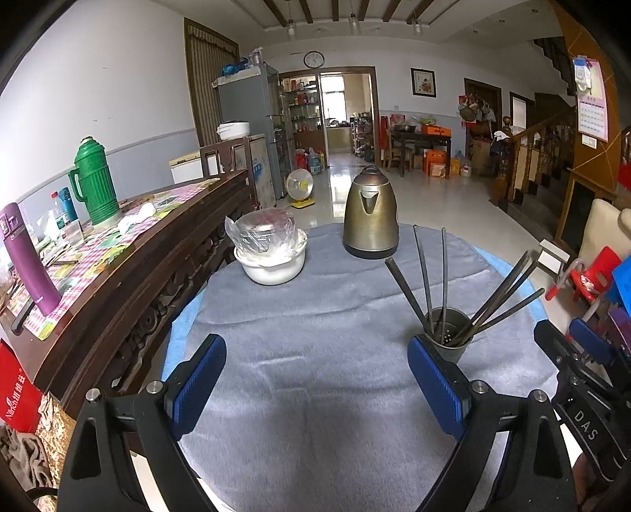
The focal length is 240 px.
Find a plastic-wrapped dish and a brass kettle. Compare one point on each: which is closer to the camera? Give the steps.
Plastic-wrapped dish: at (269, 251), depth ≈ 51.7 cm
Brass kettle: at (370, 215), depth ≈ 57.1 cm
Compare the depths: 51.7 < 57.1
Answer: plastic-wrapped dish
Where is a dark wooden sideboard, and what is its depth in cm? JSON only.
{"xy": [129, 251], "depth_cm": 38.3}
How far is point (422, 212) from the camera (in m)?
2.356
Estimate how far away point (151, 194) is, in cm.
84.6
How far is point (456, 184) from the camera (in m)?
3.218
